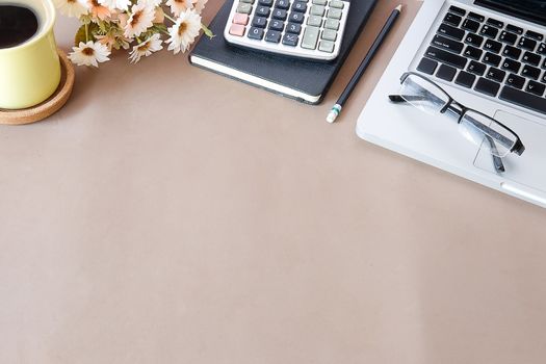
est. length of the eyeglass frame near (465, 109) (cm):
13.4
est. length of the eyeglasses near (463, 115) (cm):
13.6
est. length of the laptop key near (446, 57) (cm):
4.1
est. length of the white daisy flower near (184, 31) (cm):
4.4
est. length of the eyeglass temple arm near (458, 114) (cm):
13.7
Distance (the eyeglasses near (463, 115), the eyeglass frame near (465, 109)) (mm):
6
